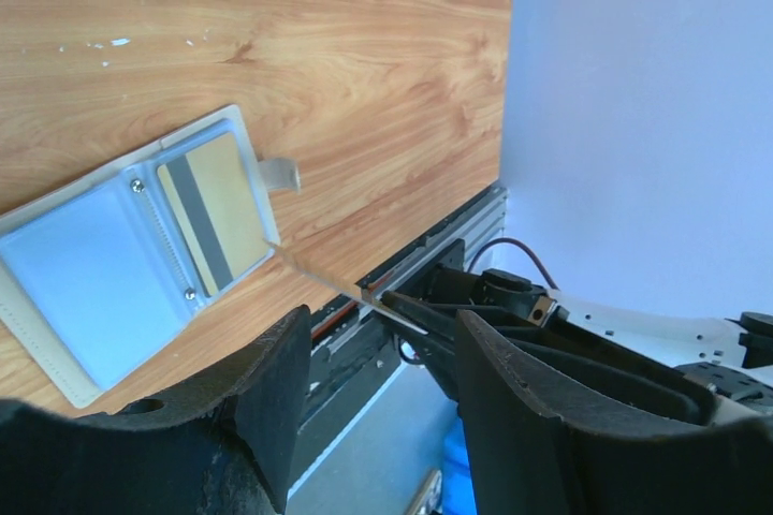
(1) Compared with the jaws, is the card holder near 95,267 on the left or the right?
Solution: left
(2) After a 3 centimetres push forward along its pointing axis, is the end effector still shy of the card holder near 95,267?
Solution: yes
